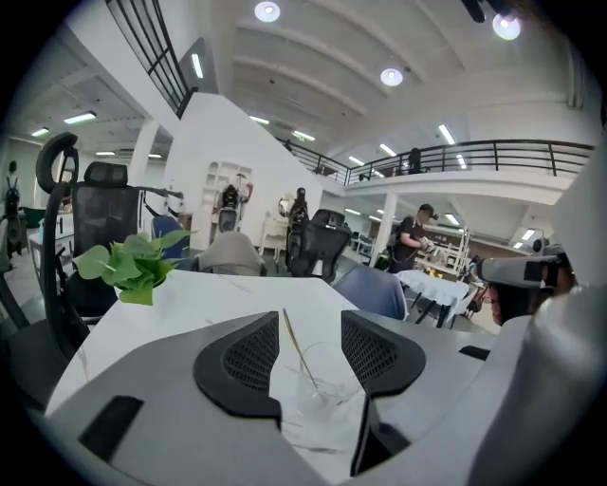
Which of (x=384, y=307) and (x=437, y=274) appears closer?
(x=384, y=307)

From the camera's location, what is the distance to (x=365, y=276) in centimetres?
80.3

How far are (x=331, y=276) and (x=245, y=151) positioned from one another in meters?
3.127

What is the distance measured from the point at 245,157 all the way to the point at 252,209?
3.897 feet

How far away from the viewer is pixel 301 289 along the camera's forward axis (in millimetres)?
538

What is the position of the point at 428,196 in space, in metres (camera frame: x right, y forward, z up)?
(3.101, 2.923, 1.158)

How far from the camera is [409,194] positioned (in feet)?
10.601

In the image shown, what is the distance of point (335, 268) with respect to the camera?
156.0cm

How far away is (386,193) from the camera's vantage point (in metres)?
3.785

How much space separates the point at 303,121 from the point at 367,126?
2859mm

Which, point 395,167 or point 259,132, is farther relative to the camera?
point 395,167

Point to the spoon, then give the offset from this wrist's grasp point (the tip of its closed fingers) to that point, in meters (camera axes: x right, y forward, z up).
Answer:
[296,345], offset (-0.029, 0.156, -0.167)

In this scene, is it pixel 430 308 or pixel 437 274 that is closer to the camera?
pixel 430 308

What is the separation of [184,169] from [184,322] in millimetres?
3487

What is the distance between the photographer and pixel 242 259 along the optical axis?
1.066 metres

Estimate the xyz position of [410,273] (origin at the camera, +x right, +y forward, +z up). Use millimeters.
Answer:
(1065, 1271, -324)

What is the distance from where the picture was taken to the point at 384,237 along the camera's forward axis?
144.25 inches

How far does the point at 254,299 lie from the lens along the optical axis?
0.393 metres
